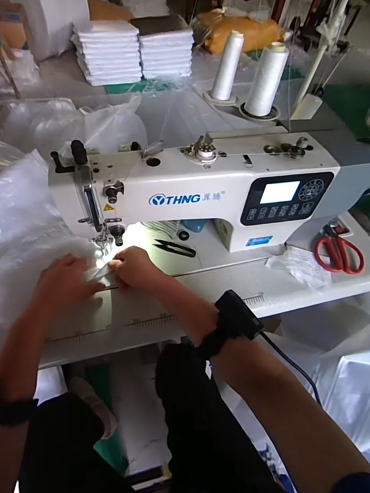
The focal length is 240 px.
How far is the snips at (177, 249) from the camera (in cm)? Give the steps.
Edges: (154, 242), (196, 254)
Actual size ≈ 9.8 cm
Apparent size = √((196 - 154)² + (254 - 242)²) = 44 px
Depth = focal length × actual size / apparent size = 240 × 9.8 / 44 = 53.5 cm
